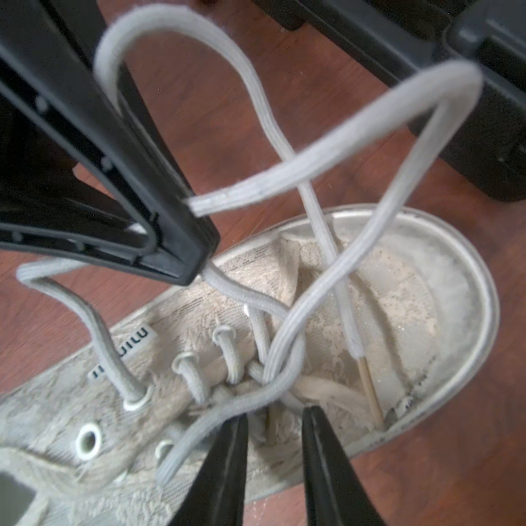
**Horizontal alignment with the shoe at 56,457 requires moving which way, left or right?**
Left

